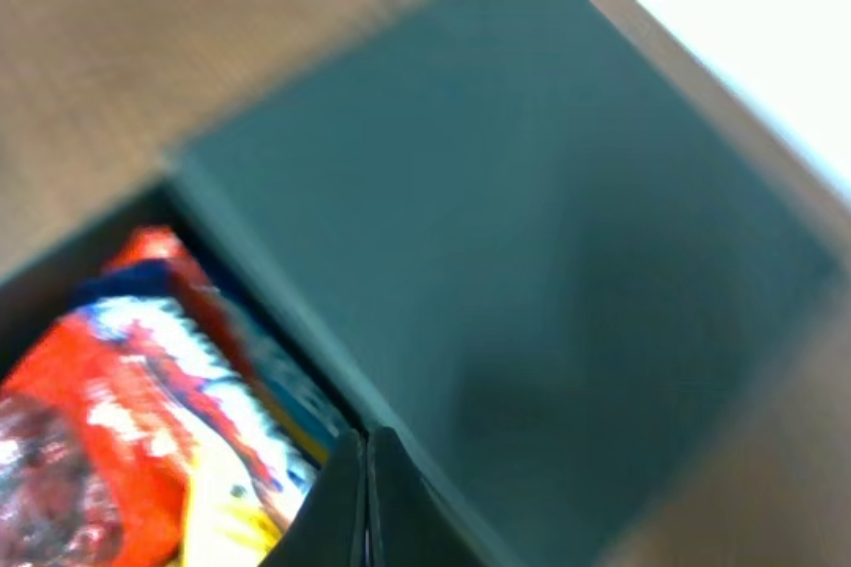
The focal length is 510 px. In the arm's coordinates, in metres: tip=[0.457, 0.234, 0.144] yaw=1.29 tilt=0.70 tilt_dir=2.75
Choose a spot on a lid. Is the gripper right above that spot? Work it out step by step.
Lid: pixel (538, 270)
Where the gripper would land: (339, 449)
Gap right in the picture ~ 0.069 m
Gap up in the picture ~ 0.060 m
Picture right, in the arm's axes = (cos(yaw), sin(yaw)) = (cos(1.29), sin(1.29)) = (0.277, 0.961)
Picture up, in the arm's axes = (-sin(yaw), cos(yaw)) = (-0.961, 0.277)
Move = gap right * picture right + gap up * picture up = 0.069 * (0.277, 0.961) + 0.060 * (-0.961, 0.277) = (-0.039, 0.083) m
New position = tip + move = (0.457, 0.234) + (-0.039, 0.083) = (0.418, 0.317) m
Distance to move = sqrt((-0.039)**2 + 0.083**2) = 0.092 m
Lined up (within 0.02 m)? 0.092 >= 0.02, so no
